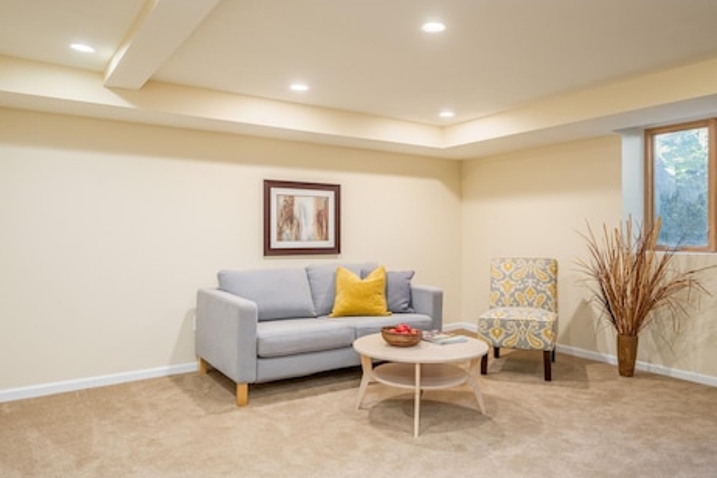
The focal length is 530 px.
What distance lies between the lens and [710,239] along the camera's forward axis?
4067 millimetres

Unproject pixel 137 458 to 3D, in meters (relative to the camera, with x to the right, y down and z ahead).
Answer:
(-1.15, 1.15, 2.83)

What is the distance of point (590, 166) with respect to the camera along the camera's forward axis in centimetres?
485

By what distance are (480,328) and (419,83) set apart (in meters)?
2.06

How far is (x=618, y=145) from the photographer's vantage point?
15.1 feet

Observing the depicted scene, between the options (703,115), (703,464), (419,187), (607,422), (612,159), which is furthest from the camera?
(419,187)

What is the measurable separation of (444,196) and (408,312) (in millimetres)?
1935

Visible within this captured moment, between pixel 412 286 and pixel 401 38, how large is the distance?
2421 mm

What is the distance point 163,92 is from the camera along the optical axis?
13.1 ft

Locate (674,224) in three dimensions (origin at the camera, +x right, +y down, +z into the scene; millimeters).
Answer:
(2692, -126, 4336)

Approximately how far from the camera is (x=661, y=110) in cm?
371

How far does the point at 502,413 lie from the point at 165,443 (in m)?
2.05

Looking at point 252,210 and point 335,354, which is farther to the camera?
point 252,210

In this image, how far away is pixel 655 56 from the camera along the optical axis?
10.6ft

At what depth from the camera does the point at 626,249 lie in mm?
4449

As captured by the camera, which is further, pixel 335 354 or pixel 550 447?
pixel 335 354

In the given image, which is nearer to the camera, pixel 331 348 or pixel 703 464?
pixel 703 464

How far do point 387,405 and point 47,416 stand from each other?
2.17 meters

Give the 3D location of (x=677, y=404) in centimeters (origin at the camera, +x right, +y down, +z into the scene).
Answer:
(221, 114, 354)

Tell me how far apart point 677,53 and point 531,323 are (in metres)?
2.18

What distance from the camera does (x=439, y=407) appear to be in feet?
11.5

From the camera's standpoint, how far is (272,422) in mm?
3322

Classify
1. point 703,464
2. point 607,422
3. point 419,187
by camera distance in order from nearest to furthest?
point 703,464
point 607,422
point 419,187
